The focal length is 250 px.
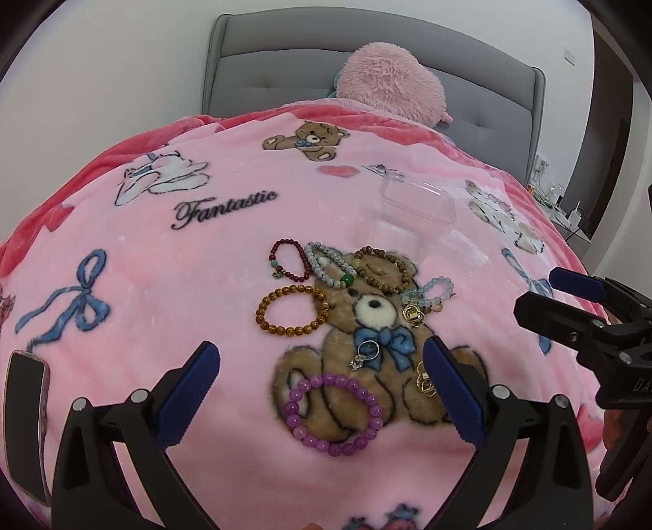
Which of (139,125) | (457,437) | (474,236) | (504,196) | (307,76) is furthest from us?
(307,76)

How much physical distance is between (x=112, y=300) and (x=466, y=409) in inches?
11.99

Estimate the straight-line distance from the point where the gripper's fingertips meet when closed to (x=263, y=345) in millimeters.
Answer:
85

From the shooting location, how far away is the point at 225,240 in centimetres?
29.1

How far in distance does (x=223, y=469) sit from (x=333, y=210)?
33.4cm

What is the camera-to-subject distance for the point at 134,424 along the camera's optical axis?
0.048 metres

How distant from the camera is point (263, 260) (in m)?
0.276

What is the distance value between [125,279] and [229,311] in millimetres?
142

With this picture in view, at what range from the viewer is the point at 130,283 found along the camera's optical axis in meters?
0.219

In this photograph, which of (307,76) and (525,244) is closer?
(525,244)

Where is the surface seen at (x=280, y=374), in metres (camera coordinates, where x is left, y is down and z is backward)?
(0.032, 0.076, -0.179)

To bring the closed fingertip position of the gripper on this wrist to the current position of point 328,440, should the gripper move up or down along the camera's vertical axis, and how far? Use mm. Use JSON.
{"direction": "down", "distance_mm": 81}

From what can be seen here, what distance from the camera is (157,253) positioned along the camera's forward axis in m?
0.258

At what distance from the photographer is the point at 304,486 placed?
0.121 meters

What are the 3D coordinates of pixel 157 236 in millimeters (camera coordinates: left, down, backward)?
(219, -50, -277)

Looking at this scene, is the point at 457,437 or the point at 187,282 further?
the point at 187,282

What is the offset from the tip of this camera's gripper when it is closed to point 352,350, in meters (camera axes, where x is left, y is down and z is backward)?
(-0.026, 0.030, -0.077)

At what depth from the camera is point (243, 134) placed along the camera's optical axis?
22.07 inches

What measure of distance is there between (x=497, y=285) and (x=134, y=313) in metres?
0.426

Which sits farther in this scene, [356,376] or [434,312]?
[434,312]

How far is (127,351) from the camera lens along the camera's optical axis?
0.541 feet

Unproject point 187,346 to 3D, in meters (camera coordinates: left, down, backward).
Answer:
(0.115, 0.061, -0.185)

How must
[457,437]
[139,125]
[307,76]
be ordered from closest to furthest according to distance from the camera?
[457,437] → [139,125] → [307,76]

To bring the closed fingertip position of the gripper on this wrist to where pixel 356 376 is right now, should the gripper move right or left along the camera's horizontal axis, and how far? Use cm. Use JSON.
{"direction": "right", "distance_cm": 2.7}

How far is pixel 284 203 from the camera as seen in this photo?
0.356 m

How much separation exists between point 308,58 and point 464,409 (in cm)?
114.3

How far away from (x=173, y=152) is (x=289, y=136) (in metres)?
0.299
